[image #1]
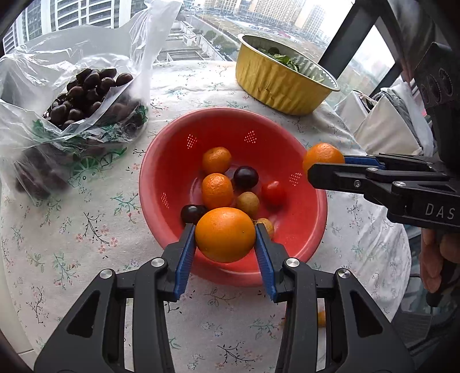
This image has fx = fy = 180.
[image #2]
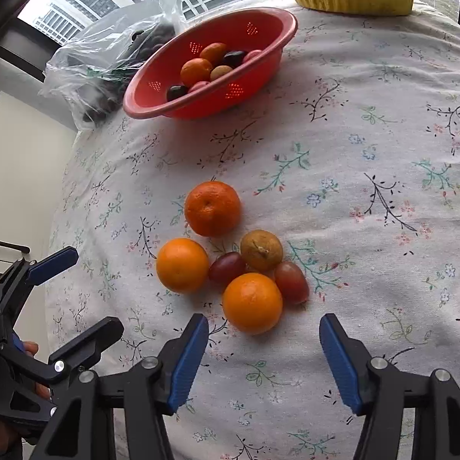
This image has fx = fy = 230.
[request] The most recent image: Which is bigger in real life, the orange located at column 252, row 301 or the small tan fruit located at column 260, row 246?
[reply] The orange.
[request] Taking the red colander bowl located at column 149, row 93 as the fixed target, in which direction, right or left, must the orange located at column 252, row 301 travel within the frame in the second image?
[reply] Left.
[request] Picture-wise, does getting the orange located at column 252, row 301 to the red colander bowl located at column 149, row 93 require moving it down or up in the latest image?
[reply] Up.
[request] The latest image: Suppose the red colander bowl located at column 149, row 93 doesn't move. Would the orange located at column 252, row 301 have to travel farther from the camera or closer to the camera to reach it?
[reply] Farther.
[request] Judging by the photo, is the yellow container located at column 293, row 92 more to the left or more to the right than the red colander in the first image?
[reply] Right.
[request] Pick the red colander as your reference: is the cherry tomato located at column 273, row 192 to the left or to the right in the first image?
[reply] Right.
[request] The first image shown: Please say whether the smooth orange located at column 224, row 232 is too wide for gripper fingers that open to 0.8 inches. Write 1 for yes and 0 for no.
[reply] 1
